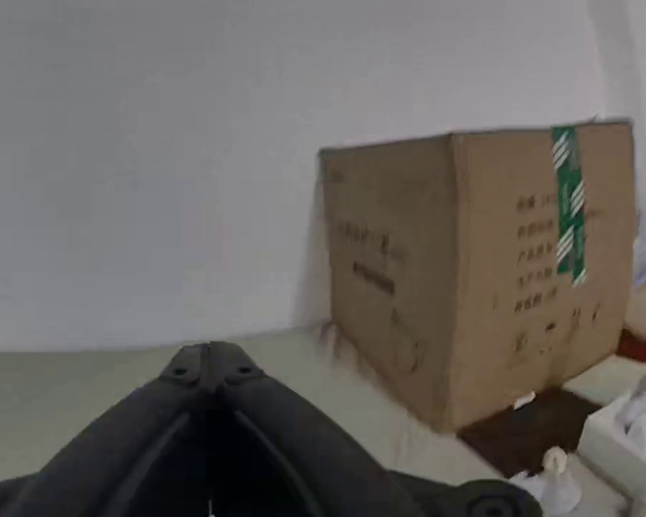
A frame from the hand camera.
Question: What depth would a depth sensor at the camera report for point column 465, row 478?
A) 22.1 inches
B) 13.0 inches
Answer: A) 22.1 inches

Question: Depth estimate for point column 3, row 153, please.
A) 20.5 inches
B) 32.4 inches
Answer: B) 32.4 inches

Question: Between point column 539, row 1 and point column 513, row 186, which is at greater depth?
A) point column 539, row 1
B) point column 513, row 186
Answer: A) point column 539, row 1

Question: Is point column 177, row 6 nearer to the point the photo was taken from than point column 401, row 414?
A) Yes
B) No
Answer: B) No

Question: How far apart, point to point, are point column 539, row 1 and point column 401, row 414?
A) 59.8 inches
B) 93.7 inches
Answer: A) 59.8 inches

